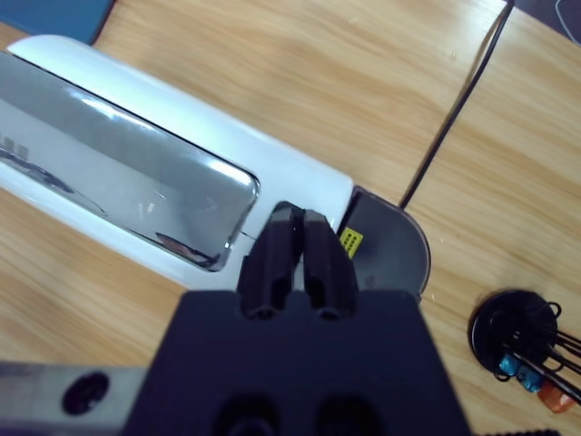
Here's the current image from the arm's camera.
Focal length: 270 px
Estimate depth: point [497, 210]. (Unit: inches) Answer in JSON.
Answer: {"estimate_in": 13.0}
If I'm looking through this camera, how far away is point [493, 193], in inches? Answer in JSON.
Answer: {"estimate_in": 12.9}
whats closer to the camera point [479, 44] or point [163, 272]
Answer in JSON.
Answer: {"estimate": "point [163, 272]"}
Who is nearer to the camera, point [128, 245] or point [568, 266]? Answer in JSON.
Answer: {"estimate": "point [128, 245]"}
